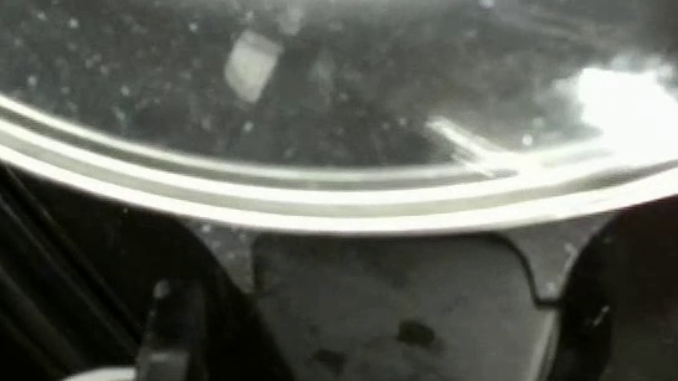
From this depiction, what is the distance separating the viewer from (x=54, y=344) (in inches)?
11.11

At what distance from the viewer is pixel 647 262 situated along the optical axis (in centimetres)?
21.6

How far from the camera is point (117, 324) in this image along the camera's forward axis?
28.6 centimetres

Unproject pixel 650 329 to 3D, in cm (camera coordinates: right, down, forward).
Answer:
(7.6, 3.4, 22.6)

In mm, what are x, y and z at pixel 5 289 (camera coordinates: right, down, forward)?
(-104, 31, 278)

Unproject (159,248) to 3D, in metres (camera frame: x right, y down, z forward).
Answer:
(-0.053, 0.017, 0.265)

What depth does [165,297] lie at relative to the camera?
0.146 meters

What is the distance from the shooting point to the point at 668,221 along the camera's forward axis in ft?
0.684

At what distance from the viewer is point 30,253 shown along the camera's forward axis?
28.1 cm

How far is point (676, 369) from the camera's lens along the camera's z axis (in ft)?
0.752

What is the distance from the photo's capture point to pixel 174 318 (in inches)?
5.46

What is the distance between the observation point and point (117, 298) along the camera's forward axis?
11.13 inches
